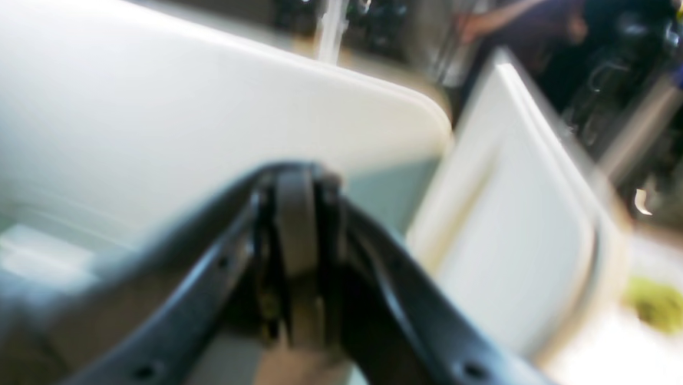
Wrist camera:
sensor-to-point (610, 228) distance:
26 centimeters
depth to point (351, 131):
50 centimeters
camera-to-point (132, 147) distance:
58 centimeters
lens-to-point (340, 148) distance:
52 centimeters
3D dist point (404, 118) to point (513, 111):
11 centimeters
front-most of point (41, 267), point (404, 118):
point (404, 118)
point (513, 111) depth estimate:
44 centimeters
distance between point (41, 267) and point (340, 148):
55 centimeters
